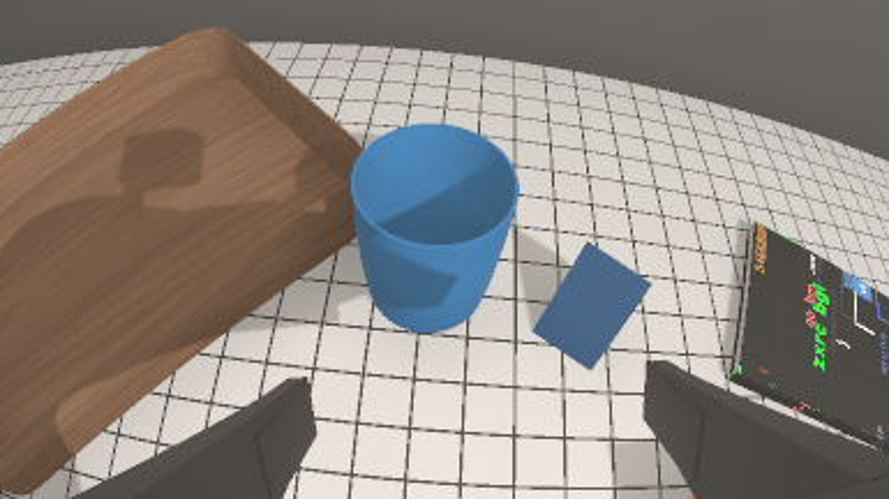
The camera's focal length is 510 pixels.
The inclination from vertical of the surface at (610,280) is 33 deg.
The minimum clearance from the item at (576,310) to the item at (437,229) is 34 millimetres.
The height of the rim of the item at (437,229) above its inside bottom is 78 millimetres.
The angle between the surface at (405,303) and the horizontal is 87 deg.
